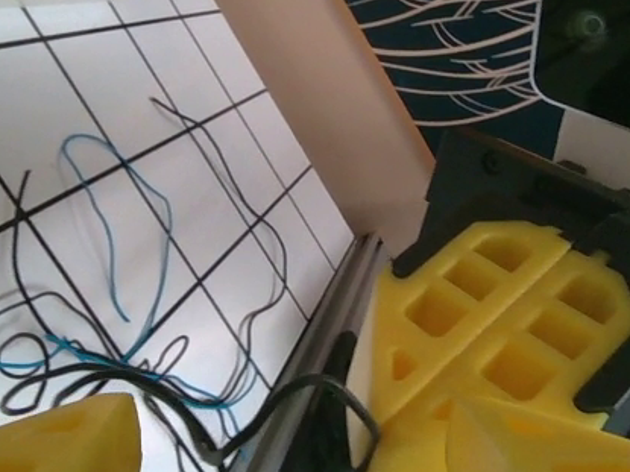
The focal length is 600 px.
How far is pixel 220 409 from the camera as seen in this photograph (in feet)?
1.320

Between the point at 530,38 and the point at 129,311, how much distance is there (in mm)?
510

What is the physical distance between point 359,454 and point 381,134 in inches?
25.15

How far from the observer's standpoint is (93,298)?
1.135 feet

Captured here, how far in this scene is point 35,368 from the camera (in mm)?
298

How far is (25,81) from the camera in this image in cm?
36.3

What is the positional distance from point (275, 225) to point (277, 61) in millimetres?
254

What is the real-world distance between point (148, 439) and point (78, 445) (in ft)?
0.943

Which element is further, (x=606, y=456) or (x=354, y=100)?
(x=354, y=100)

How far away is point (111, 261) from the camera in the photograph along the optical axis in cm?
36.9

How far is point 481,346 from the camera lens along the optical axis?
4.56 inches

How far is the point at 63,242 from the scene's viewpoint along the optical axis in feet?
1.124

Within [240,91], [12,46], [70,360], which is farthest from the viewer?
[240,91]

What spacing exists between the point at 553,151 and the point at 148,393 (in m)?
0.528

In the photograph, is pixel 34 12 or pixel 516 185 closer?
pixel 516 185

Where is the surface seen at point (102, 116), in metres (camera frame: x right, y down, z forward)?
(-0.150, -0.085, 0.413)

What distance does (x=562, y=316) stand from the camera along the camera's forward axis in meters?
0.120

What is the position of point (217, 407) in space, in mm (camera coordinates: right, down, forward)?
(-64, 113, 400)

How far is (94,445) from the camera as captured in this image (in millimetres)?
75

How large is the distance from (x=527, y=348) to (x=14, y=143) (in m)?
0.319

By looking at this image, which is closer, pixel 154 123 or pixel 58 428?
pixel 58 428

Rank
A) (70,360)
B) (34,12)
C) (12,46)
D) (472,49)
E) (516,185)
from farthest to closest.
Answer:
(472,49), (34,12), (12,46), (70,360), (516,185)

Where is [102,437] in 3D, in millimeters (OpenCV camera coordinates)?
(-27, 26, 77)
